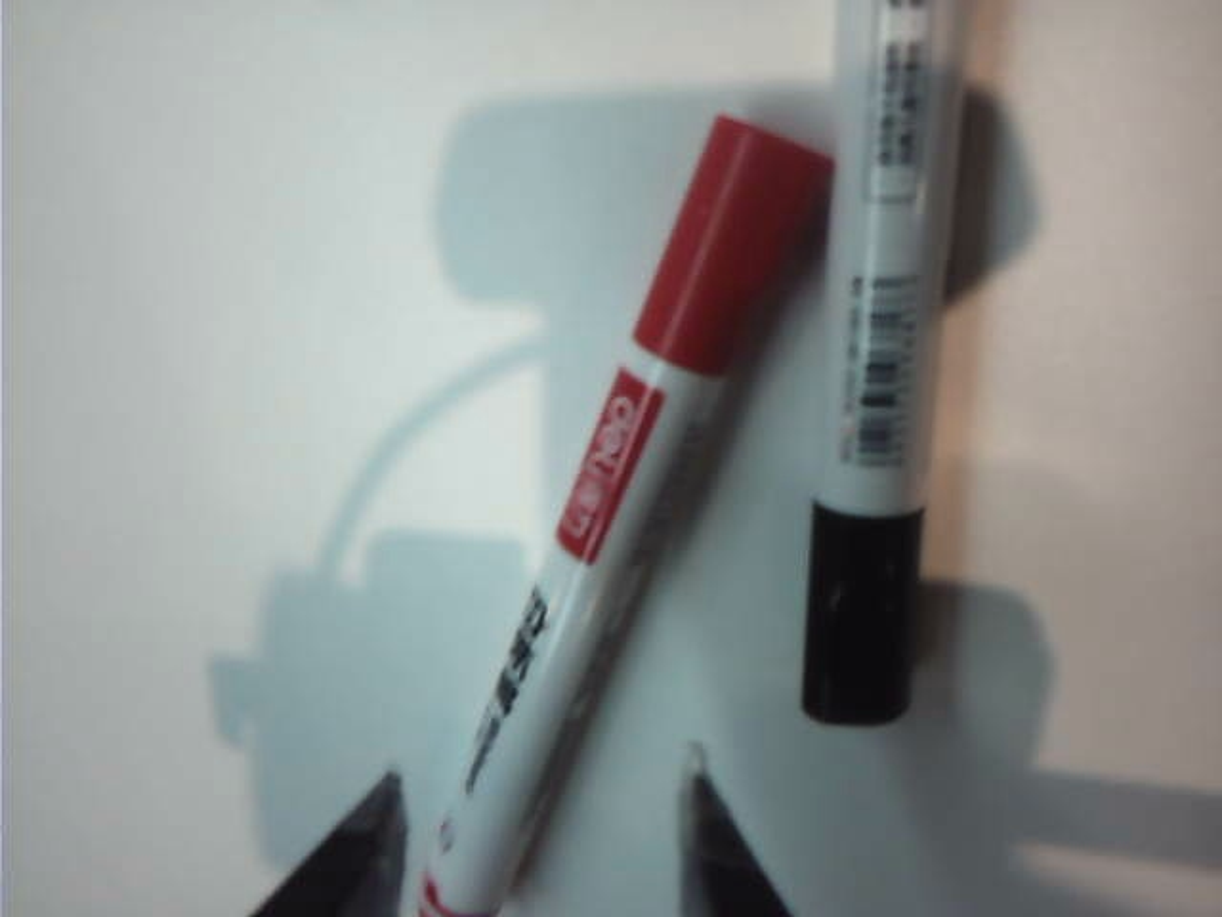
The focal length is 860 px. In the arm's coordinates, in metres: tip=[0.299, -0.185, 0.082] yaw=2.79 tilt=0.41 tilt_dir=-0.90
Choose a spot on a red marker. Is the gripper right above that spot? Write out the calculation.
Red marker: pixel (631, 480)
Spot straight below the gripper: (680, 611)
Offset right in the image ≈ -0.004 m
Offset up in the image ≈ 0.026 m
Image right, in the arm's axes = (cos(yaw), sin(yaw)) = (cos(2.79), sin(2.79)) = (-0.939, 0.344)
Image up, in the arm's axes = (-sin(yaw), cos(yaw)) = (-0.344, -0.939)
Move = offset right × image right + offset up × image up = -0.004 × (-0.939, 0.344) + 0.026 × (-0.344, -0.939) = (-0.005, -0.026) m
Target = tip + move = (0.299, -0.185) + (-0.005, -0.026) = (0.294, -0.211) m
Length of the move = √((-0.005)² + (-0.026)²) = 0.026 m
Lined up (within 0.02 m)? 0.026 ≥ 0.02, so no
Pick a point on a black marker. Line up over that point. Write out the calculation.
Black marker: pixel (869, 383)
Spot straight below the gripper: (680, 611)
Offset right in the image ≈ 0.027 m
Offset up in the image ≈ 0.043 m
Image right, in the arm's axes = (cos(yaw), sin(yaw)) = (cos(2.79), sin(2.79)) = (-0.939, 0.344)
Image up, in the arm's axes = (-sin(yaw), cos(yaw)) = (-0.344, -0.939)
Move = offset right × image right + offset up × image up = 0.027 × (-0.939, 0.344) + 0.043 × (-0.344, -0.939) = (-0.040, -0.031) m
Target = tip + move = (0.299, -0.185) + (-0.040, -0.031) = (0.259, -0.216) m
Length of the move = √((-0.040)² + (-0.031)²) = 0.051 m
Lined up before the move (within 0.02 m)? 0.051 ≥ 0.02, so no
